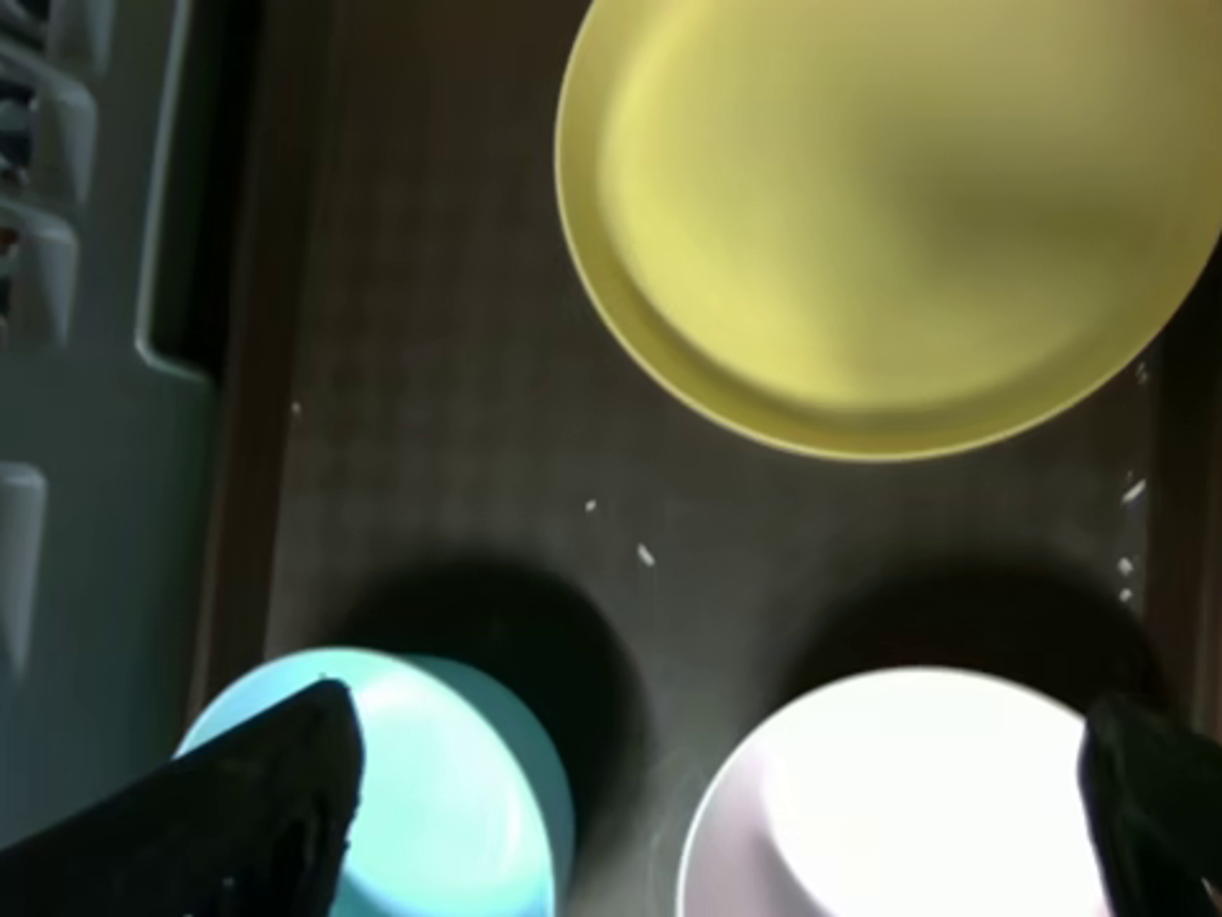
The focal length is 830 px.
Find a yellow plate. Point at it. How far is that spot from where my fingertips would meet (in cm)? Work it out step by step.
Where the fingertips would meet: pixel (709, 758), depth ~ 9.5 cm
Yellow plate: pixel (897, 189), depth ~ 23.9 cm
Ahead = object depth - fingertip depth = 23.9 - 9.5 = 14.4 cm
Right of the fingertips ~ 5.4 cm
Down from the fingertips ~ -11.2 cm
Total distance = sqrt(ahead**2 + right**2 + down**2) = sqrt(14.4**2 + 5.4**2 + (-11.2)**2) = 19.0 cm
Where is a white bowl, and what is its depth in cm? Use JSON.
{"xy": [889, 806], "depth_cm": 23.3}
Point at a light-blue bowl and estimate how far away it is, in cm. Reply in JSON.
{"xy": [459, 852], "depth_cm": 25.7}
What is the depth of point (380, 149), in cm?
27.6
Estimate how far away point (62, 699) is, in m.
0.242
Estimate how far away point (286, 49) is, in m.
0.283
